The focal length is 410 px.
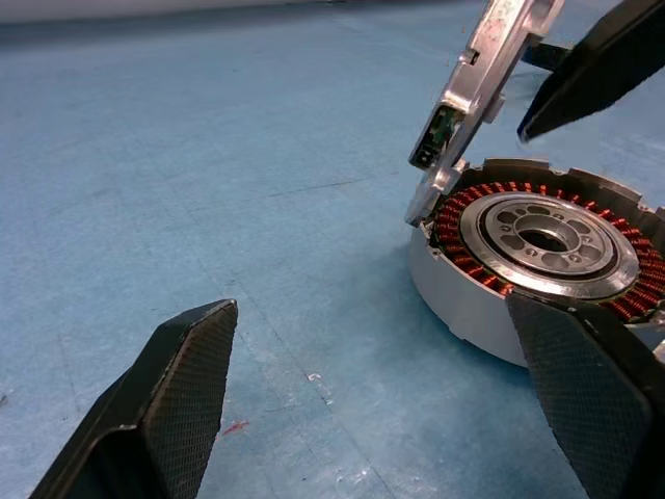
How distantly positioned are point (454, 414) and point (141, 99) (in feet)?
0.895

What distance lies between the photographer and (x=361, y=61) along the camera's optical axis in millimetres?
355

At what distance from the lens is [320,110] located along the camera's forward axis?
27.4cm

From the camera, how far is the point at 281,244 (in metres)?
0.172

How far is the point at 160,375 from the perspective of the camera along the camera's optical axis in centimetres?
6.8

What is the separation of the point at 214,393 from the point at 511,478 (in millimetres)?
80

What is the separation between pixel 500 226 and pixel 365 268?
52 mm

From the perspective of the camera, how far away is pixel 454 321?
0.417 feet

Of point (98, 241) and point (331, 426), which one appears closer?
point (331, 426)

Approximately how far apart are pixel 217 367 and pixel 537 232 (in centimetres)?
12.0

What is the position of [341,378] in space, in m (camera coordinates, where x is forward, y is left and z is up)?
(0.127, -0.003, -0.040)

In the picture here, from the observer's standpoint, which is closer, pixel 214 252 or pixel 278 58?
pixel 214 252

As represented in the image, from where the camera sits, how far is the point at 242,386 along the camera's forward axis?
123 mm

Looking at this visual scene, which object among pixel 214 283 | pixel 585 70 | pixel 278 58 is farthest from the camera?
pixel 278 58

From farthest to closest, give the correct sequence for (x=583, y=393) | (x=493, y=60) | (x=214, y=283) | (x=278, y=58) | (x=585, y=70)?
(x=278, y=58)
(x=214, y=283)
(x=585, y=70)
(x=493, y=60)
(x=583, y=393)

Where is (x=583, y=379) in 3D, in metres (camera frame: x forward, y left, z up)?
(0.073, -0.045, -0.023)

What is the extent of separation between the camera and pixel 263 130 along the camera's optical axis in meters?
0.249

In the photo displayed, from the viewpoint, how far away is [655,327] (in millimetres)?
109

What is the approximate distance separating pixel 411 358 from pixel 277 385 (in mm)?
44

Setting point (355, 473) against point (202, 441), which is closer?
point (202, 441)

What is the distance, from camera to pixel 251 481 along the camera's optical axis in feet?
0.341

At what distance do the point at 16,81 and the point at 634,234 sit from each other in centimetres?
37.5

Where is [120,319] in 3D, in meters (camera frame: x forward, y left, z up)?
(0.140, 0.072, -0.024)
